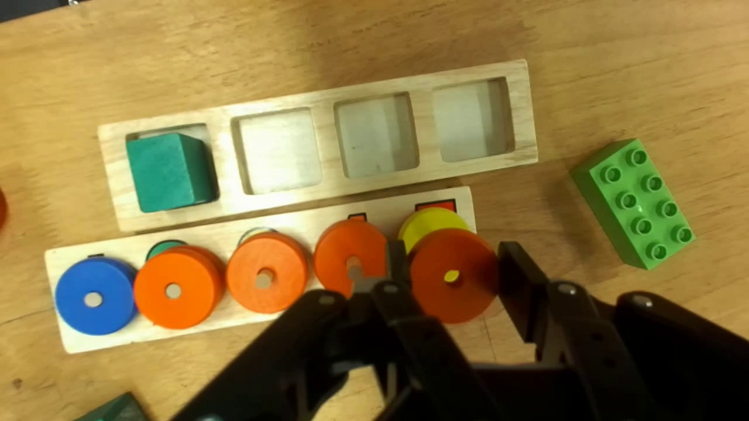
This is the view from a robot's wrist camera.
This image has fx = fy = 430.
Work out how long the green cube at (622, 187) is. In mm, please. About 64 mm.
